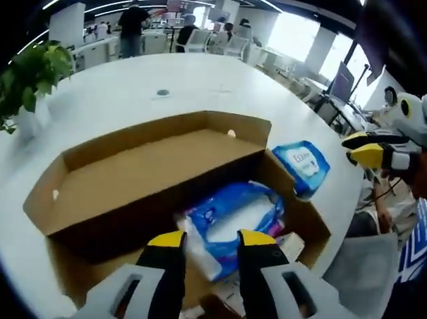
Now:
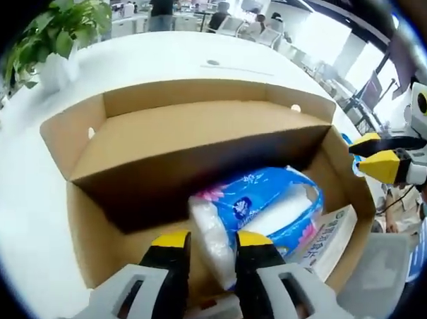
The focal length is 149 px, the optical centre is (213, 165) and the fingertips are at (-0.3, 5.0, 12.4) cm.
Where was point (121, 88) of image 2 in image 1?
[78, 145]
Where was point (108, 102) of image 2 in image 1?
[68, 160]
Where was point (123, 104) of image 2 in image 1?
[80, 160]
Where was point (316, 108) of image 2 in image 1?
[251, 132]
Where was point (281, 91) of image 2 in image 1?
[219, 118]
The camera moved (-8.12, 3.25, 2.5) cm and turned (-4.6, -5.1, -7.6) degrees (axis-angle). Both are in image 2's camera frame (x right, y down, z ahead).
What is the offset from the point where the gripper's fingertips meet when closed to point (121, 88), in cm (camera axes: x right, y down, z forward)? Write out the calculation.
Same point in image 1: (78, 145)
Lens distortion: too large to triangulate
Estimated depth ≈ 15.8 cm
Right of the camera ≈ -12.7 cm
Down from the camera ≈ -10.8 cm
From the fingertips = (right, down, depth) − fingertips = (-12.7, -10.8, 15.8) − (-0.3, 5.0, 12.4) = (-12.4, -15.8, 3.4) cm
Is that point where the fingertips would close? no
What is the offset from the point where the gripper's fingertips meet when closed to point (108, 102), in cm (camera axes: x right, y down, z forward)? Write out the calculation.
Same point in image 1: (68, 160)
Lens distortion: too large to triangulate
Estimated depth ≈ 15.7 cm
Right of the camera ≈ -14.7 cm
Down from the camera ≈ -8.9 cm
From the fingertips = (right, down, depth) − fingertips = (-14.7, -8.9, 15.7) − (-0.3, 5.0, 12.4) = (-14.4, -13.9, 3.3) cm
Is that point where the fingertips would close? no
